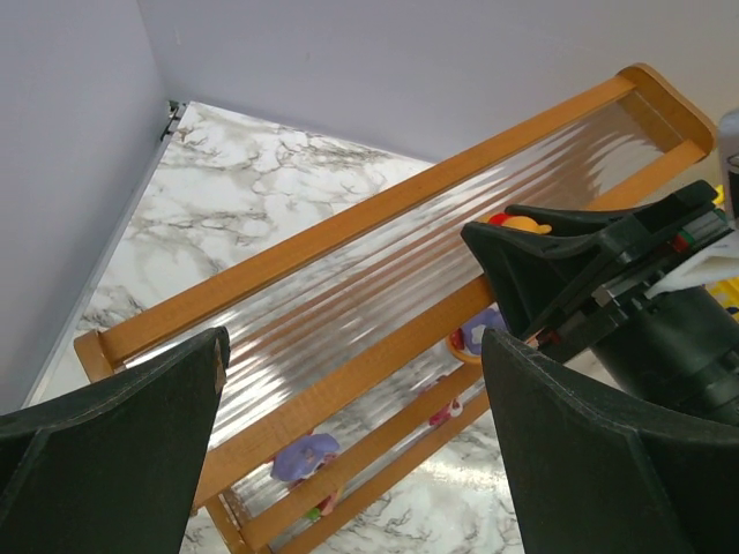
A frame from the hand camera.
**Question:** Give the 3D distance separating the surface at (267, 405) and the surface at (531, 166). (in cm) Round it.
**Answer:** about 27cm

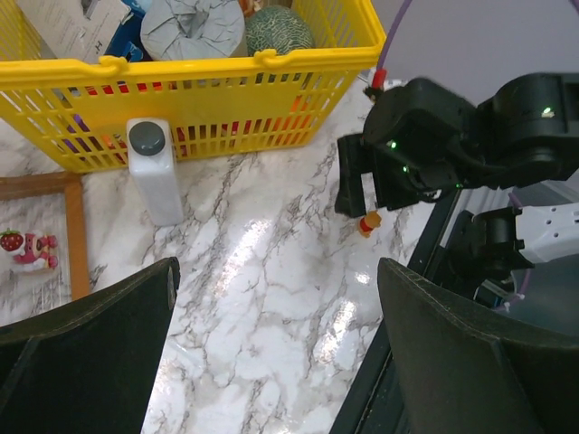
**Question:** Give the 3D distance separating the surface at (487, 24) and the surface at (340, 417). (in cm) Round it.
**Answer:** about 63cm

